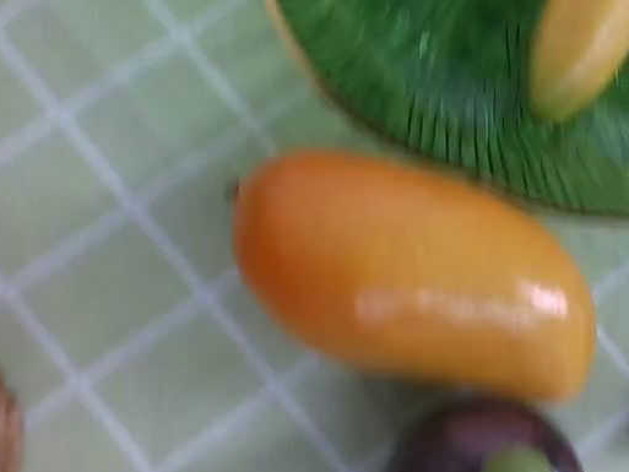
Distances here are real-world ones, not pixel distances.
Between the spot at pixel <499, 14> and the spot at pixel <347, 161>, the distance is 3.5 in.
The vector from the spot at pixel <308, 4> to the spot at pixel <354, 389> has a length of 5.0 in.
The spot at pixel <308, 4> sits 13.9 in from the camera.
